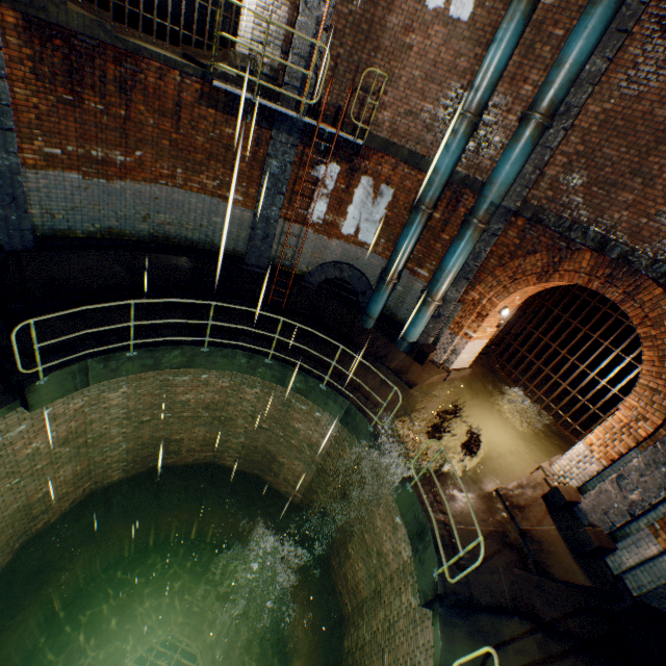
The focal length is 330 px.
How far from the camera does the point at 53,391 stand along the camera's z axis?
591 cm

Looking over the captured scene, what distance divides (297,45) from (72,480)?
11.2 m

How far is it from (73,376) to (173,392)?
2.55m

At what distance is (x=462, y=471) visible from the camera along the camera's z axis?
7.22m

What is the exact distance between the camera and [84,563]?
34.8ft

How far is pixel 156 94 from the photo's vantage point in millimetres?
7078

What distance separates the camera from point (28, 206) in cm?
681

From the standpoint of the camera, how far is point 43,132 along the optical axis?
6453 millimetres

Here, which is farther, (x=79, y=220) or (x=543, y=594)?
(x=79, y=220)

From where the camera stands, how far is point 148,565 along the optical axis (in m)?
12.6

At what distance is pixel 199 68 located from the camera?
7.55 m

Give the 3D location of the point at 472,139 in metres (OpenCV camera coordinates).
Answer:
(3.22, -4.44, 7.66)

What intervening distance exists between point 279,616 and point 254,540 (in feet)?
9.57

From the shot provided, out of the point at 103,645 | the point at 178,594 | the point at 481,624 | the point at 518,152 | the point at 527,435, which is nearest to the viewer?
the point at 481,624

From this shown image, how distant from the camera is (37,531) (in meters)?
7.89

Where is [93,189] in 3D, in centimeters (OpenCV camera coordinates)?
(-542, -323, 752)

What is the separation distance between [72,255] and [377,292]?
7.57m

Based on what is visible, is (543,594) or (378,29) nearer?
(543,594)

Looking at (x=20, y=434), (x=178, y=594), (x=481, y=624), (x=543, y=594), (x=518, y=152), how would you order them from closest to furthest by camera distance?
(x=481, y=624), (x=543, y=594), (x=20, y=434), (x=518, y=152), (x=178, y=594)

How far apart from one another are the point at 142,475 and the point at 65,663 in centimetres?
647

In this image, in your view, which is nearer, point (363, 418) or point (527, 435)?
point (363, 418)

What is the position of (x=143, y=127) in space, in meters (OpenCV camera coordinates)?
(-4.17, -4.52, 7.32)

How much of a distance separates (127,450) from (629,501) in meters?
11.0
